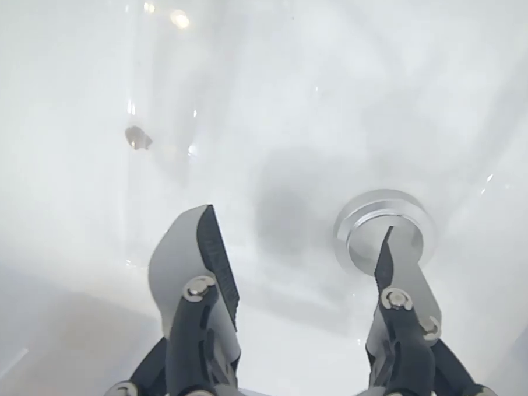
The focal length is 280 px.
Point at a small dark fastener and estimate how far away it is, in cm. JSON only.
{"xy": [138, 137], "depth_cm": 13.3}
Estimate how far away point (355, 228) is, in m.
0.142
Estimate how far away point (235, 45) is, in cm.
11.0
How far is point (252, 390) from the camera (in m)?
0.231
